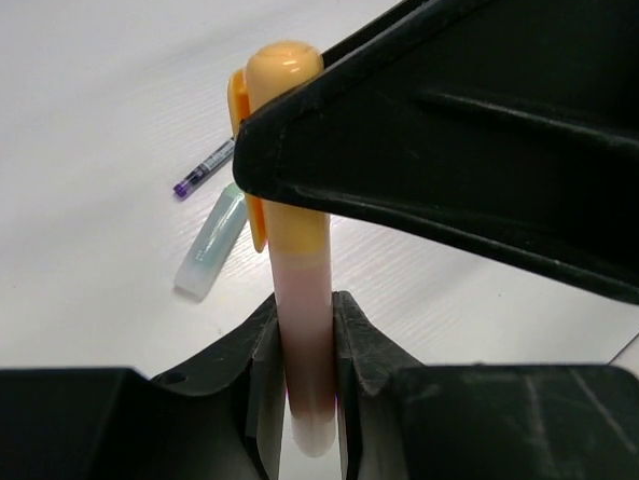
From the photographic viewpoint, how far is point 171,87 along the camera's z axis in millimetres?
335

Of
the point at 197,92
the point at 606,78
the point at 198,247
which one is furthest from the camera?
the point at 197,92

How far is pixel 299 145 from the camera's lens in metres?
0.074

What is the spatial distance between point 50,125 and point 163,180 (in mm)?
91

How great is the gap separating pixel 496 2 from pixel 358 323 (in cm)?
7.3

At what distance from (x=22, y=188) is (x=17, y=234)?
34 mm

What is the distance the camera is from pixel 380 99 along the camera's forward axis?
0.069 metres

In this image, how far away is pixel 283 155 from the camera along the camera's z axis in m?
0.075

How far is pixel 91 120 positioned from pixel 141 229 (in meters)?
0.095

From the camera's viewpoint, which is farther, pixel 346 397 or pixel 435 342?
pixel 435 342

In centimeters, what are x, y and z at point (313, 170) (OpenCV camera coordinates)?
(-0.1, -1.2, 7.5)

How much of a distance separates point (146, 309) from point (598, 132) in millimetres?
274

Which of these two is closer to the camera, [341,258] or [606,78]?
[606,78]

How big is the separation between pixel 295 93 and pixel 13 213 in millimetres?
293

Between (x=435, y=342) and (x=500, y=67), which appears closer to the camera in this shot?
(x=500, y=67)

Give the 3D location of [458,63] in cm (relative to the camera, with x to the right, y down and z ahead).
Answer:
(2.1, -2.7, 6.5)

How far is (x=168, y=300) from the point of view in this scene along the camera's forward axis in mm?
282

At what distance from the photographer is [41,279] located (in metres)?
0.273

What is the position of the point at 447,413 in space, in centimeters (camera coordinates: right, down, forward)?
(1.0, 1.3, 3.1)

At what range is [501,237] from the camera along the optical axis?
71 mm

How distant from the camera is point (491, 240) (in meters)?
0.071

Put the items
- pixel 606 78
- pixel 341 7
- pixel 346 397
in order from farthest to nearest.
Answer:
pixel 341 7 → pixel 606 78 → pixel 346 397

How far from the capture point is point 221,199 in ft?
0.999
